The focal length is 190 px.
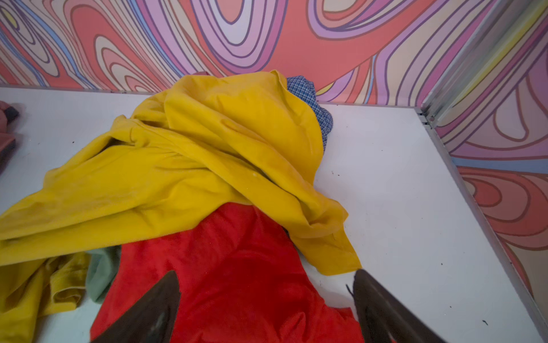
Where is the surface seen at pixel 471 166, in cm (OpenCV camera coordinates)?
(40.2, -0.8, 36.9)

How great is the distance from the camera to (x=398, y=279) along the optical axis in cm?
24.2

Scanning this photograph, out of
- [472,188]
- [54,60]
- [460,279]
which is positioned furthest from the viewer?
[54,60]

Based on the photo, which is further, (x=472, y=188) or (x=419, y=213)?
(x=472, y=188)

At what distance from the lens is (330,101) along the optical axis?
47.3 centimetres

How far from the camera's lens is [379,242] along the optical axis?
26.7 centimetres

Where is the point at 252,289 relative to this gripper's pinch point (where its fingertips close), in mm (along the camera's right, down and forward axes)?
(-9, 61, 97)

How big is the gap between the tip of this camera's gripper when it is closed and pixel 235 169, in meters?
0.102

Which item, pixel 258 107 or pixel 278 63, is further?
pixel 278 63

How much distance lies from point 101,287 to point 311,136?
278 millimetres

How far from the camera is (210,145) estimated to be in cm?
20.6

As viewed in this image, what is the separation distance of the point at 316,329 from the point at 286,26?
443mm

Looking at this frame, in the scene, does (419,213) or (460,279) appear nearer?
(460,279)

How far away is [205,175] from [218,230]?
5.3cm

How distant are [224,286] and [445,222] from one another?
32.5 centimetres

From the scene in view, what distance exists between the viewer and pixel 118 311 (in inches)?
6.03

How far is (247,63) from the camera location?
0.429 metres

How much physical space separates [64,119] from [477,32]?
2.717ft

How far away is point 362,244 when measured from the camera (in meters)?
0.266

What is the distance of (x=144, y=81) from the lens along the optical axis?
1.579ft

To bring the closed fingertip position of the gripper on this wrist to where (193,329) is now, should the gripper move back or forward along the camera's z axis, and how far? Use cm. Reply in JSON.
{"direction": "forward", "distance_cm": 5.3}

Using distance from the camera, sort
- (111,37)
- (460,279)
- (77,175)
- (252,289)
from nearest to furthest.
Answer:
1. (252,289)
2. (77,175)
3. (460,279)
4. (111,37)

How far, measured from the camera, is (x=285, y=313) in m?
0.185

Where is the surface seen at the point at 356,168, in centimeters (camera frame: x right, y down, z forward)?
(16.4, -0.4, 33.9)

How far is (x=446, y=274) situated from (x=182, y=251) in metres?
0.320

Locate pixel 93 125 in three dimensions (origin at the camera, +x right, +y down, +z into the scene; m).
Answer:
(-0.360, -0.091, 0.407)

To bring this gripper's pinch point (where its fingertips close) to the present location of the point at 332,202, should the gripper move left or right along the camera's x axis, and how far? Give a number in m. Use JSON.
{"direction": "right", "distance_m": 0.077}
